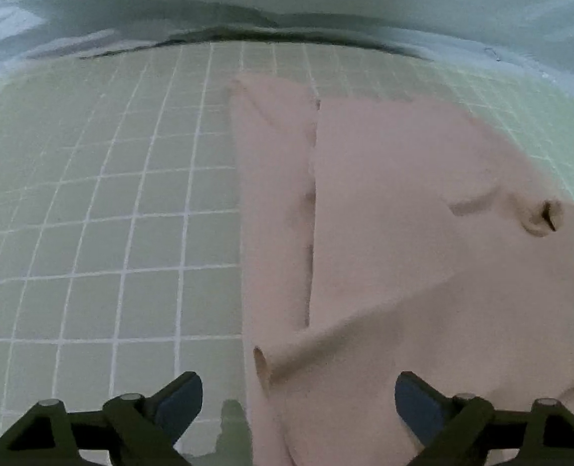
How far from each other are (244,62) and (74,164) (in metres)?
0.214

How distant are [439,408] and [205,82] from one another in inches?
13.92

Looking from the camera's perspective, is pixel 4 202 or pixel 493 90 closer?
pixel 4 202

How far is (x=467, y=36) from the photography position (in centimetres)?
43.5

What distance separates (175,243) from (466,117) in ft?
1.063

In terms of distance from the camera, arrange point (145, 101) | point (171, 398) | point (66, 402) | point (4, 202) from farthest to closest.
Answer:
1. point (145, 101)
2. point (4, 202)
3. point (66, 402)
4. point (171, 398)

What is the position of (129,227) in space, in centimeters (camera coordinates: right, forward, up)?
(-10.3, 23.1, 0.6)

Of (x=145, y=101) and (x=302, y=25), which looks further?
(x=302, y=25)

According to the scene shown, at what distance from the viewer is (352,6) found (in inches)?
15.53

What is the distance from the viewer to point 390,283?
20.0 cm

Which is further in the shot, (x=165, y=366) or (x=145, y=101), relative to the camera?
(x=145, y=101)

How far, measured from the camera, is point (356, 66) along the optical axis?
402mm

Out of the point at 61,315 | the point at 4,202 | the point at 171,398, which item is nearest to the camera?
the point at 171,398

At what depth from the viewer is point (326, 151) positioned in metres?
0.284

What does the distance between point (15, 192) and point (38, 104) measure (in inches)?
5.82

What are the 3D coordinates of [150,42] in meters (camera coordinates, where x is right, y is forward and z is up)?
(-0.174, 0.414, 0.250)

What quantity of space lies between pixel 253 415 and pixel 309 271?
0.280 ft

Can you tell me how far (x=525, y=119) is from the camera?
385 millimetres

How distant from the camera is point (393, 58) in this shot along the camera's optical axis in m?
0.430

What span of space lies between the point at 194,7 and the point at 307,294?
15.00 inches

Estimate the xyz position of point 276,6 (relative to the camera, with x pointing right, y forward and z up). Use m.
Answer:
(-0.014, 0.390, 0.274)

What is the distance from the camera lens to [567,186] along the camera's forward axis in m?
0.311

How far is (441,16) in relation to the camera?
0.407 meters
